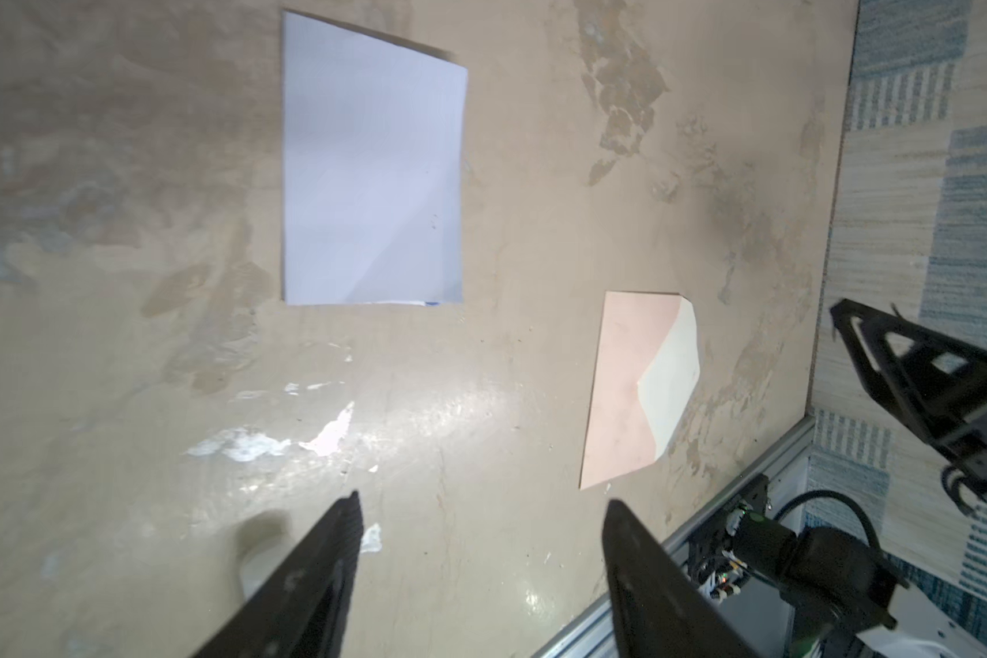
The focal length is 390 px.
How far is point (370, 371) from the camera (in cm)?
21.4
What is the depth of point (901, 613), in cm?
38.1
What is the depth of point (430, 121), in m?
0.213
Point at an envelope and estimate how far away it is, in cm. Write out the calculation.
Pixel: (621, 386)
Edge pixels: (633, 471), (657, 293)
Span in the image = sqrt((657 - 633)^2 + (471 - 293)^2) = 180 px
Actual span: about 16.3 cm
Distance = focal length * actual span / span in the image = 390 * 16.3 / 180 = 35.3 cm
